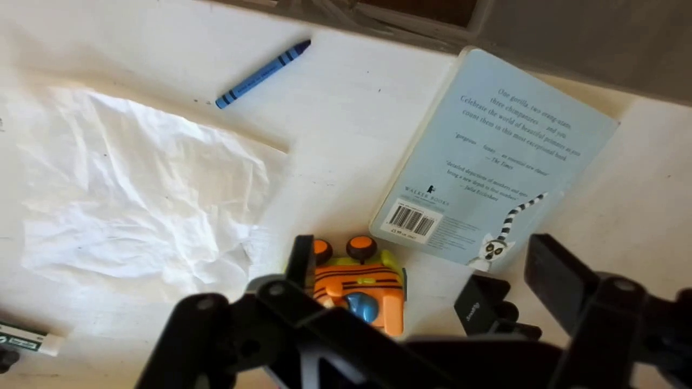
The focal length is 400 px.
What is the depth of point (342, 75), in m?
0.306
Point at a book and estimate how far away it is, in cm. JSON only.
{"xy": [508, 141], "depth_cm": 35.2}
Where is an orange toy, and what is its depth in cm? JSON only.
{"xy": [359, 280], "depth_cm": 35.0}
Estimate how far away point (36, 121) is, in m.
0.284
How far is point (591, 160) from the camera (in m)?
0.375
